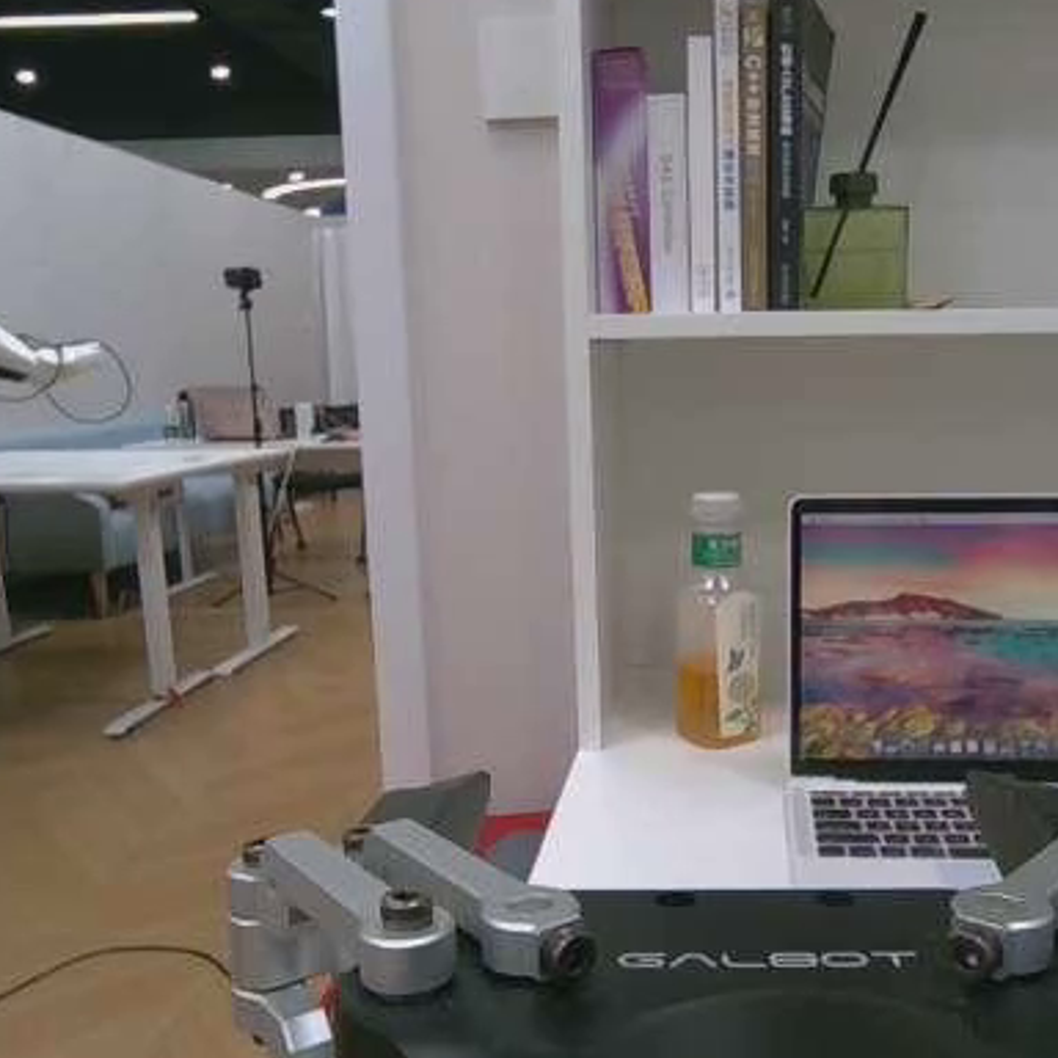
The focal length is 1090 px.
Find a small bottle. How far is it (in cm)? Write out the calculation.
Pixel: (717, 613)
Endpoints: (719, 494), (719, 748)
Span in the image = 748 − 494 = 254 px
True span ≈ 20.4 cm
Depth = focal length × true span / span in the image = 1090 × 20.4 / 254 = 87.5 cm
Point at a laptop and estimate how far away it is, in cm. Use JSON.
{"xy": [1031, 640], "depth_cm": 76.4}
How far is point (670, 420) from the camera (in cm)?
106.8
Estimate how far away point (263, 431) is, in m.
4.745
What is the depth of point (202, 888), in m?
2.217
